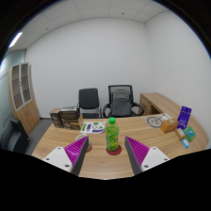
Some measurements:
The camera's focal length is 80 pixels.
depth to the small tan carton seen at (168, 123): 44.3 cm
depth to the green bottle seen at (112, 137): 36.0 cm
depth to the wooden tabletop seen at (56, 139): 47.1 cm
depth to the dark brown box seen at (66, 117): 54.1 cm
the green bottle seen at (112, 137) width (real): 5.6 cm
